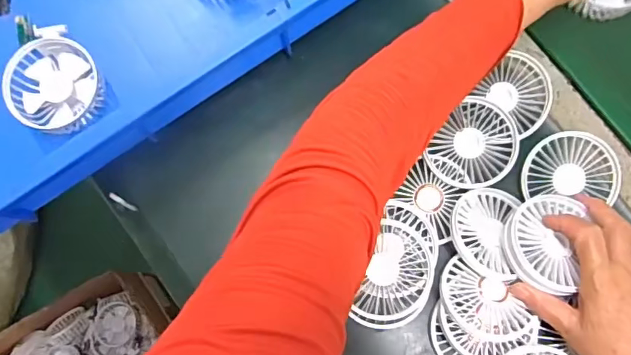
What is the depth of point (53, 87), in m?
0.45
